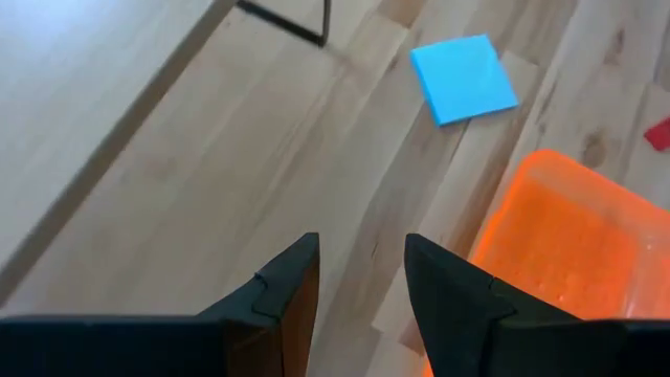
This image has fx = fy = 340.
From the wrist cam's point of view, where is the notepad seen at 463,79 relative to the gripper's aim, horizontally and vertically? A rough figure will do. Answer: right 101 mm, up 47 mm
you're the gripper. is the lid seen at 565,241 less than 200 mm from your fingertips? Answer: no
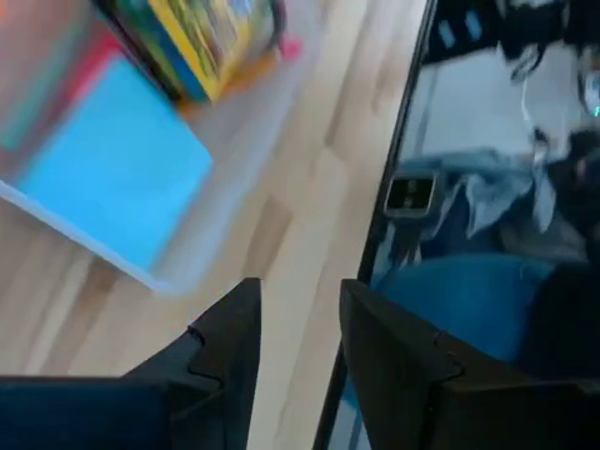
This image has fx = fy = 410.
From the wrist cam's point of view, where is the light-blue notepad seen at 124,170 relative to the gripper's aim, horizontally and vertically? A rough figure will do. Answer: left 85 mm, up 13 mm
